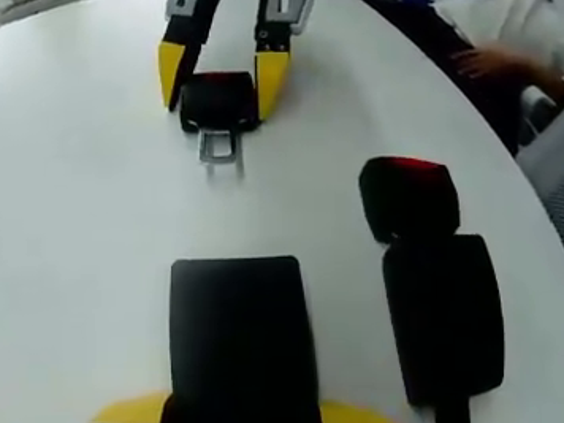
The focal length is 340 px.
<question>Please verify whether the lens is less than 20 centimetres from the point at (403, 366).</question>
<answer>Yes</answer>
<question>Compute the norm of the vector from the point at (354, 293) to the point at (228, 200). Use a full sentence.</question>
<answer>The distance from the point at (354, 293) to the point at (228, 200) is 8.2 centimetres.</answer>
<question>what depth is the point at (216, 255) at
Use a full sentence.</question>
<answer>The point at (216, 255) appears at a camera distance of 15.9 centimetres.</answer>
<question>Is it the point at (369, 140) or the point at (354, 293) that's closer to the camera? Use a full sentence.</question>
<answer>Comparing the point at (369, 140) with the point at (354, 293), the nearer to the camera is the point at (354, 293).</answer>
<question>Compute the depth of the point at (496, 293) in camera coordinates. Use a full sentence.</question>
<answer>The depth of the point at (496, 293) is 12.8 centimetres.</answer>
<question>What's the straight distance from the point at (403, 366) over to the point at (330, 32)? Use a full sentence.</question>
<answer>The straight-line distance between the point at (403, 366) and the point at (330, 32) is 36.5 centimetres.</answer>
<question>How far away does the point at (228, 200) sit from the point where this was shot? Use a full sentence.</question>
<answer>From the look of it, the point at (228, 200) is 18.2 centimetres from the camera.</answer>
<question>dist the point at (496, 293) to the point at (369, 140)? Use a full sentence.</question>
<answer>The straight-line distance between the point at (496, 293) and the point at (369, 140) is 13.8 centimetres.</answer>
